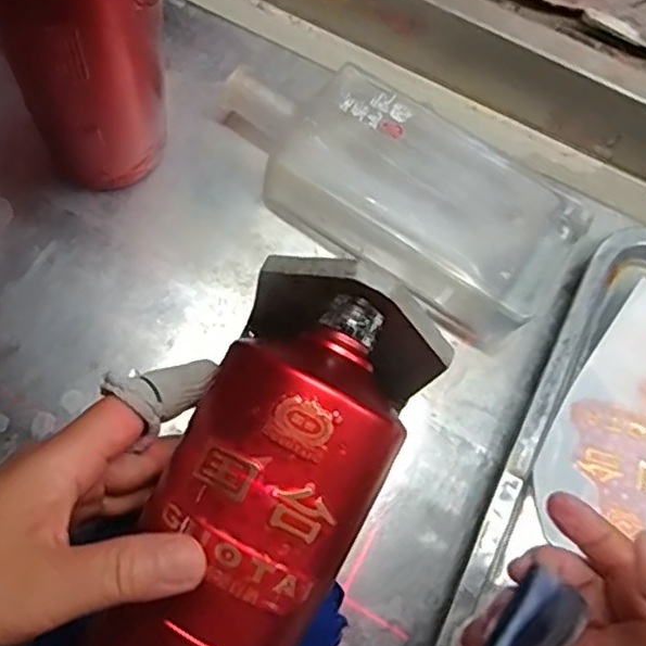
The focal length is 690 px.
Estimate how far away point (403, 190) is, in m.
0.392
